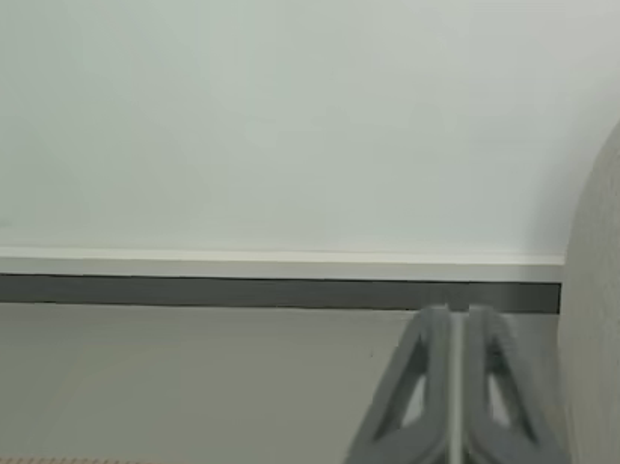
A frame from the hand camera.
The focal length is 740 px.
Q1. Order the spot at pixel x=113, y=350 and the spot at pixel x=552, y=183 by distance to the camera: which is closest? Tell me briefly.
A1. The spot at pixel x=552, y=183, I think.

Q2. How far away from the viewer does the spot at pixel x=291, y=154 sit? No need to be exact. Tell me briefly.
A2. Roughly 68 centimeters.

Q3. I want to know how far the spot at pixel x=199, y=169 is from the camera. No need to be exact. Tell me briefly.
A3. Approximately 71 centimeters.

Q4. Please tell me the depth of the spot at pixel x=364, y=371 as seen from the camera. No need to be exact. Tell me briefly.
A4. Maybe 70 centimeters.

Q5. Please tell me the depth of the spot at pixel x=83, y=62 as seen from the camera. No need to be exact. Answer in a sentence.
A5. The spot at pixel x=83, y=62 sits about 67 centimeters away.

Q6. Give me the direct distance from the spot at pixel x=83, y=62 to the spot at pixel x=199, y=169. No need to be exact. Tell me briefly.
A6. About 13 centimeters apart.

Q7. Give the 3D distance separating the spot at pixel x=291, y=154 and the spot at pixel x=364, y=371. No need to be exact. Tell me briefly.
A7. Around 21 centimeters, point to point.

